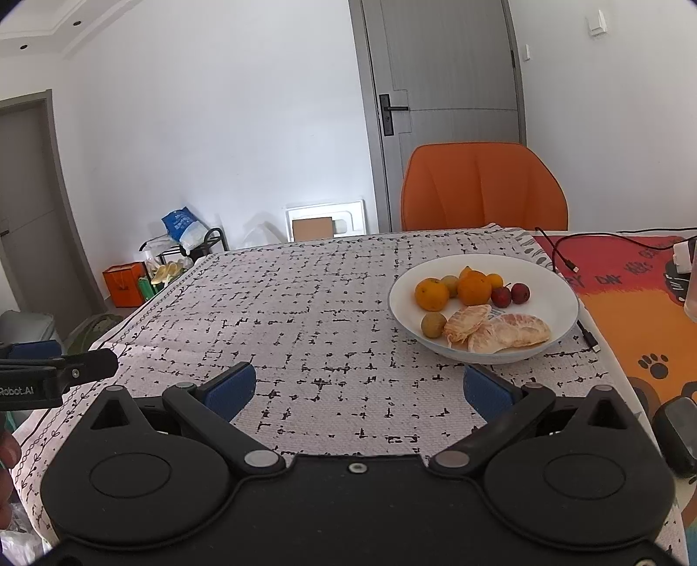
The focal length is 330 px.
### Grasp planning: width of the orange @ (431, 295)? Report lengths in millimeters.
39 mm

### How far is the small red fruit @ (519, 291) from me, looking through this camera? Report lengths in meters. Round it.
0.35 m

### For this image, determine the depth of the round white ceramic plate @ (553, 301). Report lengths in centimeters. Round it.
32 cm

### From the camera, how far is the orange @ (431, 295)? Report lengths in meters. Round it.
0.35 m

